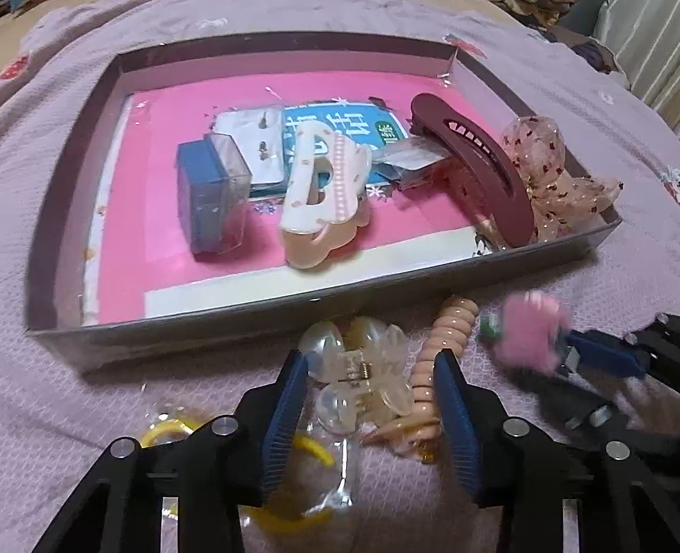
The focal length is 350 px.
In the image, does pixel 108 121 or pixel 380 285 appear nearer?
pixel 380 285

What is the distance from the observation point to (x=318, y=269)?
0.518 feet

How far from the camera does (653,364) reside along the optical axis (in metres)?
0.102

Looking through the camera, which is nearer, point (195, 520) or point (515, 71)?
point (195, 520)

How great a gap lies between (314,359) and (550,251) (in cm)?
12.3

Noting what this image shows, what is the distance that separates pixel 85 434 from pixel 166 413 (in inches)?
1.52

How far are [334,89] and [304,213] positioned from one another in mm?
157

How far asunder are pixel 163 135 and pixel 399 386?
0.657 feet

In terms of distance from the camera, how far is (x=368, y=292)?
120 millimetres

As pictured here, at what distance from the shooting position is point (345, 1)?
0.393m

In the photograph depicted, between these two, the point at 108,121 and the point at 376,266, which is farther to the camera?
the point at 108,121

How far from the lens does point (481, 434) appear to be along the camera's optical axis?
2.89 inches

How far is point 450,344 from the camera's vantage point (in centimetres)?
13.7

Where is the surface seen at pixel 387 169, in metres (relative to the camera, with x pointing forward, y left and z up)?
(0.185, -0.025, 0.058)

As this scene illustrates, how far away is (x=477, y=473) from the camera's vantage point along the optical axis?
64 millimetres

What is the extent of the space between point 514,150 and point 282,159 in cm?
14.2

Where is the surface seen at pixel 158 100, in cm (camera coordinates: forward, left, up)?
(21.5, 13.8, 12.9)

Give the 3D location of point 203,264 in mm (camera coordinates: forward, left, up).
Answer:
(150, 61, 5)

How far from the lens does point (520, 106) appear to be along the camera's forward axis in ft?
0.751

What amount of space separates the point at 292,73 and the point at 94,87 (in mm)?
156

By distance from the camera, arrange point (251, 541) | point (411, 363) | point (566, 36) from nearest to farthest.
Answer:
point (251, 541) → point (411, 363) → point (566, 36)

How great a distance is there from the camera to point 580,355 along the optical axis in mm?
132

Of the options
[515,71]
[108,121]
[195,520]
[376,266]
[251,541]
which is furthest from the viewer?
[515,71]
